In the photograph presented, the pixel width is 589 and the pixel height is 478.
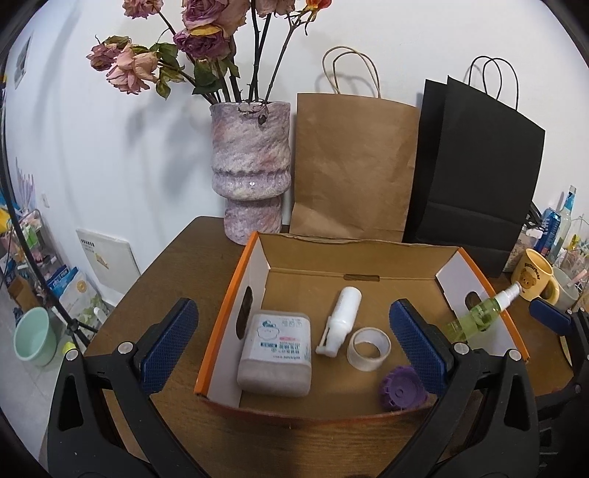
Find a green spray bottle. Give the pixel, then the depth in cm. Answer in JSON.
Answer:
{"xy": [479, 313], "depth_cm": 18.4}

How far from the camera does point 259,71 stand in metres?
0.33

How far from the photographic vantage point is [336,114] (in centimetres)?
31.2

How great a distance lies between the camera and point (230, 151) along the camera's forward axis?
0.29m

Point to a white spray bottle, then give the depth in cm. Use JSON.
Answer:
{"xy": [341, 318], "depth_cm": 23.4}

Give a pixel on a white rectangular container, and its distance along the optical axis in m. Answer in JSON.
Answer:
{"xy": [278, 351], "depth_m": 0.179}

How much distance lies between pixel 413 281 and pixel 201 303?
317 millimetres

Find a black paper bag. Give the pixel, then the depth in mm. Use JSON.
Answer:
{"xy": [479, 176], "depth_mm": 256}

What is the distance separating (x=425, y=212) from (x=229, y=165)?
29.7 cm

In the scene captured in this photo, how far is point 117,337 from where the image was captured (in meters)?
0.20

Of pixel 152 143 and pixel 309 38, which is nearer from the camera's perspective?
pixel 309 38

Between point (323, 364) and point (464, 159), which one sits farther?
point (464, 159)

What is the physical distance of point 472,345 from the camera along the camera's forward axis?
19.2 centimetres

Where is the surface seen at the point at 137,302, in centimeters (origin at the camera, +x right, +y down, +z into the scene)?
(-21.9, 9.8, 25.5)

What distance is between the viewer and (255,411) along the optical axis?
111 mm

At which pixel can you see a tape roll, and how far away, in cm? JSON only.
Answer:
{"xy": [368, 348], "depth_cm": 22.5}

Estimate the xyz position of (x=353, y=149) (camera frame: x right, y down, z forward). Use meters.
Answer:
(0.094, -0.129, 0.326)

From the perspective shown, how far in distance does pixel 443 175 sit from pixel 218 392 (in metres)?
0.37

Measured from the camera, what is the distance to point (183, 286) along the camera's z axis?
29.4 centimetres

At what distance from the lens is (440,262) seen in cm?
30.6

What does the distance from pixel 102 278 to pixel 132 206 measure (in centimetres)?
59.0

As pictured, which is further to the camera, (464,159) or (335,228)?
(335,228)

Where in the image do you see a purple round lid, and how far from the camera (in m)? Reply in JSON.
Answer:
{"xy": [399, 392], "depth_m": 0.168}
